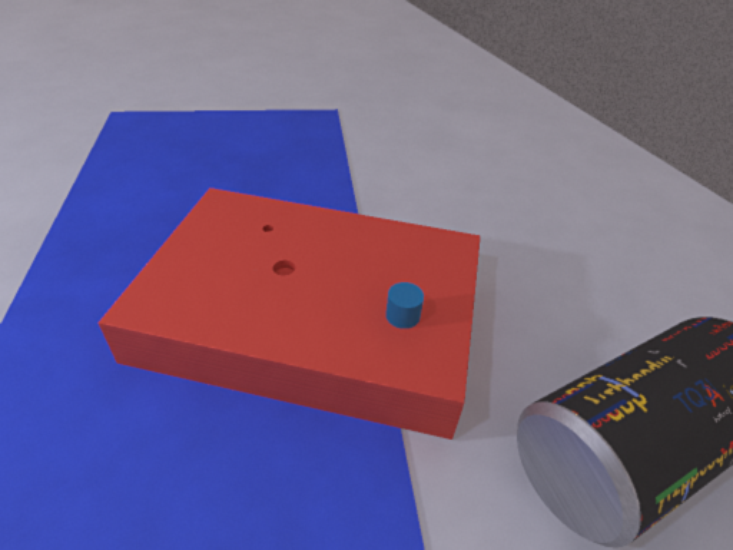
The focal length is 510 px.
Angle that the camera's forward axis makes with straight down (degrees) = 47
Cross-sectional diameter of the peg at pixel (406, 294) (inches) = 0.8
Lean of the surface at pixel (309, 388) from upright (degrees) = 0
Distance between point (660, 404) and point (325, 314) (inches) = 6.5
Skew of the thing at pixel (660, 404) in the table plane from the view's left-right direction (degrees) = 30
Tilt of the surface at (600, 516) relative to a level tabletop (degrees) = 90
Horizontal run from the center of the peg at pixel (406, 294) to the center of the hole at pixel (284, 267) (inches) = 3.1
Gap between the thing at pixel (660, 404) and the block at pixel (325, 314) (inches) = 1.1
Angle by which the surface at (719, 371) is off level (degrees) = 7
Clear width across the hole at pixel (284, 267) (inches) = 0.5
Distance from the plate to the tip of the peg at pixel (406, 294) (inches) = 0.7
